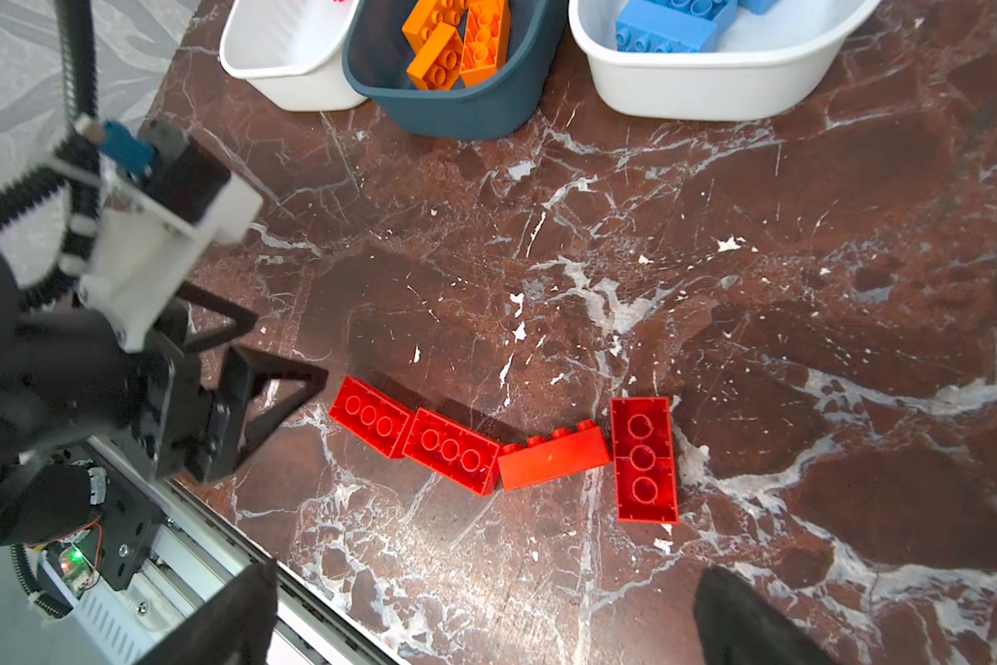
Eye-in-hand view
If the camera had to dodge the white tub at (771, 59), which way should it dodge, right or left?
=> left
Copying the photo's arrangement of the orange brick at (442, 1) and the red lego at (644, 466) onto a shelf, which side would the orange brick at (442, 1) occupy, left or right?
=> left
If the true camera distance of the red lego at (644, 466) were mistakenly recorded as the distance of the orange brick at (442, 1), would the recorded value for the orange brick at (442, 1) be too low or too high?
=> too low
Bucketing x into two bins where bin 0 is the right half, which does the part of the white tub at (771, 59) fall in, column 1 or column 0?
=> column 0
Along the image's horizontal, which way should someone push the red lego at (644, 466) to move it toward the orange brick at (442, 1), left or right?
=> left
